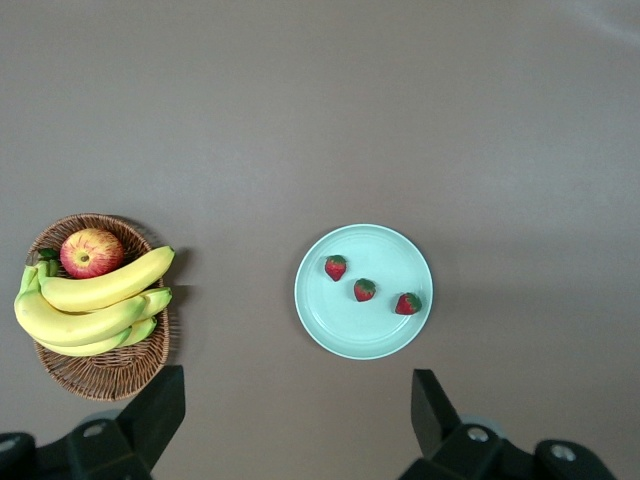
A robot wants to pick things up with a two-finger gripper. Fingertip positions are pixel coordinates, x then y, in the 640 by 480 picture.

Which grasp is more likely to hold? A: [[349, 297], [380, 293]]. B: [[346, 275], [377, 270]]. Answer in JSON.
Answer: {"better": "A", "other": "slips"}

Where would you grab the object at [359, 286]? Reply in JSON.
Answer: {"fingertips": [[347, 294], [379, 280]]}

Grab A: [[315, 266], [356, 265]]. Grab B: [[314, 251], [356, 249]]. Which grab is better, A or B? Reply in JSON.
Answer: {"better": "A", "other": "slips"}

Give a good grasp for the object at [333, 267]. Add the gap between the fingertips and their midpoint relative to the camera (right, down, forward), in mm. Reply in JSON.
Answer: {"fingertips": [[319, 268], [351, 268]], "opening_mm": 47, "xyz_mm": [18, 36, 573]}

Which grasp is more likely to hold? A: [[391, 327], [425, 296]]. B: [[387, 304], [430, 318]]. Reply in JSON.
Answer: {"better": "B", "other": "too_narrow"}

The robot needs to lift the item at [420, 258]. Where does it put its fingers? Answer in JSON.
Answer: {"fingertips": [[383, 300], [439, 307]]}

